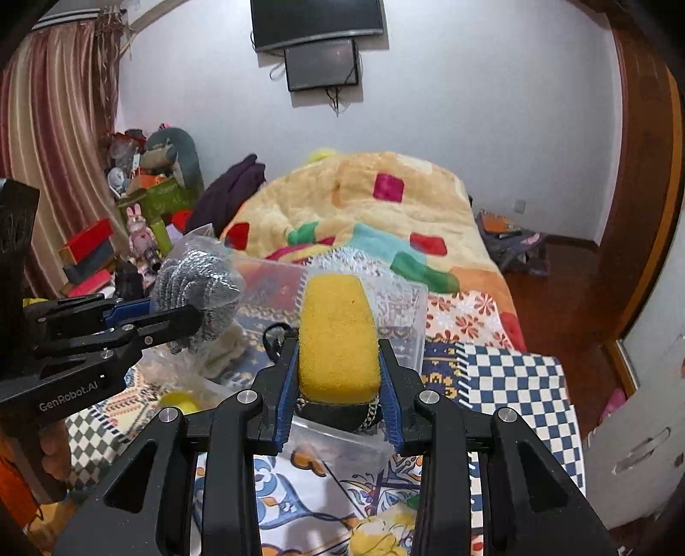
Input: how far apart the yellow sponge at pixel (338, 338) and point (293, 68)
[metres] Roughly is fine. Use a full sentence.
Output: The real-world distance between the yellow sponge at pixel (338, 338) and point (293, 68) is approximately 1.54 m.
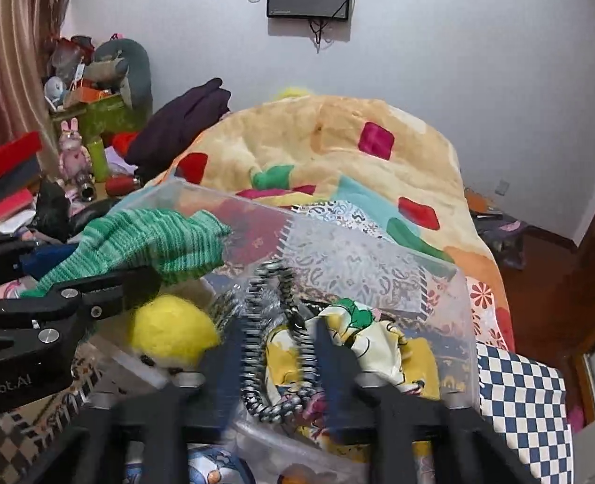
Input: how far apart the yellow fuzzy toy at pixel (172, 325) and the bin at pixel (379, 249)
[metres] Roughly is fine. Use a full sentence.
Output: The real-world distance between the yellow fuzzy toy at pixel (172, 325) and the bin at pixel (379, 249) is approximately 0.15 m.
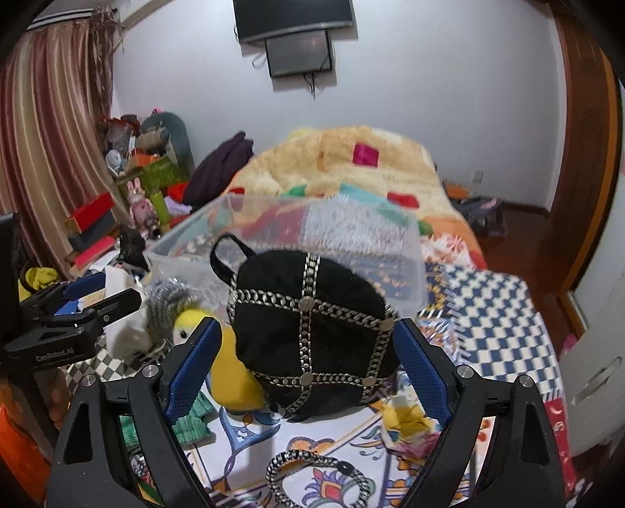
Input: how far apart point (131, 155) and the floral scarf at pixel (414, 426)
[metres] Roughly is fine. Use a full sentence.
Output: The real-world distance between point (131, 155) and the floral scarf at pixel (414, 426) is approximately 2.02 m.
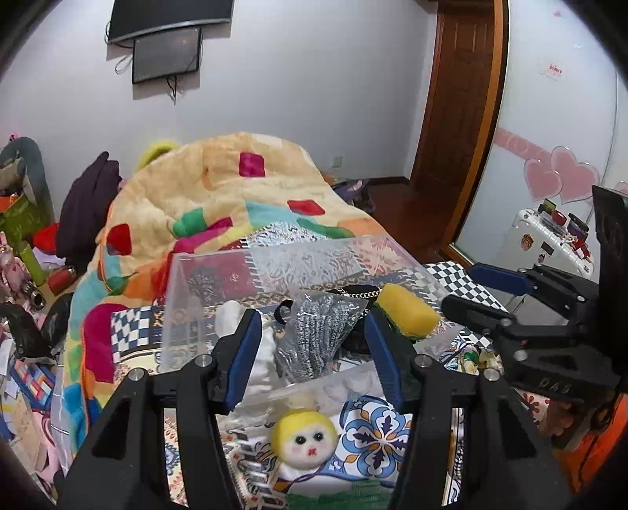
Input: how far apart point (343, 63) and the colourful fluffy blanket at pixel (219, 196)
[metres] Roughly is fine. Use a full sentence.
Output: The real-world distance between point (343, 63) and the colourful fluffy blanket at pixel (219, 196) is approximately 1.46 m.
